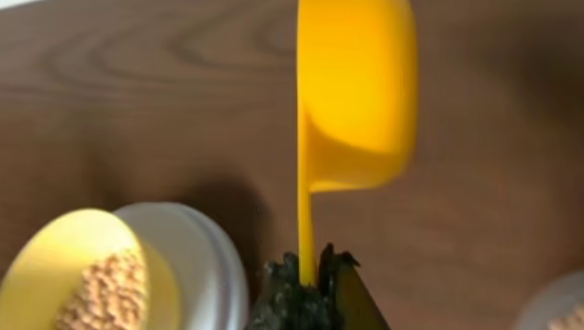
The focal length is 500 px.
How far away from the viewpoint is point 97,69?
498mm

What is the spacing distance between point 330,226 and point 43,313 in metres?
0.188

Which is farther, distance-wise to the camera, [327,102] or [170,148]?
[170,148]

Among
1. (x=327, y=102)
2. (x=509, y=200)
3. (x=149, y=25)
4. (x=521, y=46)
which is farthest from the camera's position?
(x=149, y=25)

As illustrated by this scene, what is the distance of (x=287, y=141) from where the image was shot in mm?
357

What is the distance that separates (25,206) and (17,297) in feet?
0.592

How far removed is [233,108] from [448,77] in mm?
166

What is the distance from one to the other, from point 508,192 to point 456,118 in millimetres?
56

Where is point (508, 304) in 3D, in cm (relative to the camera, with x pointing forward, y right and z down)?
(25.6, 11.0, 7.0)

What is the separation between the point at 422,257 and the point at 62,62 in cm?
44.1

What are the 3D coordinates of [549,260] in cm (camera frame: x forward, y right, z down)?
(25.5, 13.1, 4.8)

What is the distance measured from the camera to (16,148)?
510mm

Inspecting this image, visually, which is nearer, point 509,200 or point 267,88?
point 509,200

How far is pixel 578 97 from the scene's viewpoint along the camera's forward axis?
27.6 cm

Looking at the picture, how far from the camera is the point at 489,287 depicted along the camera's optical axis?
263 mm

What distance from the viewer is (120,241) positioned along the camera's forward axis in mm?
315

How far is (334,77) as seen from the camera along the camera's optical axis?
10.2cm

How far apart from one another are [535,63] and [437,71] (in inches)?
2.32

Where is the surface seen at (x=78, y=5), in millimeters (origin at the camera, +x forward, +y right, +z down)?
(568, -249, -186)

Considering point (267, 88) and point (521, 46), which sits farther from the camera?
point (267, 88)

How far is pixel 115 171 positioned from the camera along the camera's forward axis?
16.85 inches

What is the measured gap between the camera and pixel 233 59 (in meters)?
0.414

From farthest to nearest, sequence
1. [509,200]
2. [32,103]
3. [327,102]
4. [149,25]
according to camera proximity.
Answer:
[32,103]
[149,25]
[509,200]
[327,102]
